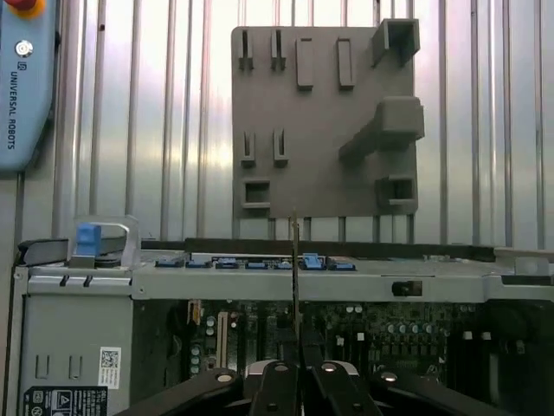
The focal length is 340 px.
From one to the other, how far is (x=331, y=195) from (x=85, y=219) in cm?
24.5

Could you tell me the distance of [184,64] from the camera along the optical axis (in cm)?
38.8

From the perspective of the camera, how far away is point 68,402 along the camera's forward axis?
207 mm

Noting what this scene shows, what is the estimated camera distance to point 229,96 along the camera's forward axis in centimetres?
38.8

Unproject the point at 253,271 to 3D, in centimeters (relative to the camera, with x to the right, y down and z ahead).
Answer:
(-1.4, 3.8, 22.1)

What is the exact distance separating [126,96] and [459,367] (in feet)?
1.54

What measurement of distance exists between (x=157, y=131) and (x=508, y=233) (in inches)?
16.50

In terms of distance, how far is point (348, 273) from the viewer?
8.88 inches

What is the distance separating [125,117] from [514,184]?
455 mm

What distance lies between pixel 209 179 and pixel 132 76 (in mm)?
146

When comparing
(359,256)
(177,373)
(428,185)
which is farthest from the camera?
(428,185)

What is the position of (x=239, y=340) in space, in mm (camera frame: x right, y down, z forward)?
(-37, 132, 355)

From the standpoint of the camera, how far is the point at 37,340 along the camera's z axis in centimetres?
20.8

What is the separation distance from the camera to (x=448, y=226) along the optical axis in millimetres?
393

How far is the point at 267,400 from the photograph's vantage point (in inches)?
3.74

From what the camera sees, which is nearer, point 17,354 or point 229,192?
point 17,354

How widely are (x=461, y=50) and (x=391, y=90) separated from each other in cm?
10.5

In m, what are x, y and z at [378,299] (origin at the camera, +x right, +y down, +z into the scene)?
(0.065, 0.054, 0.215)

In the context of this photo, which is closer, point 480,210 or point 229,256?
point 229,256

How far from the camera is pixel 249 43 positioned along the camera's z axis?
36.5cm

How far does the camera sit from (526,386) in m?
0.32

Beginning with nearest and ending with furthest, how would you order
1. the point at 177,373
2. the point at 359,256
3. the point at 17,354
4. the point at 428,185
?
the point at 17,354 → the point at 177,373 → the point at 359,256 → the point at 428,185
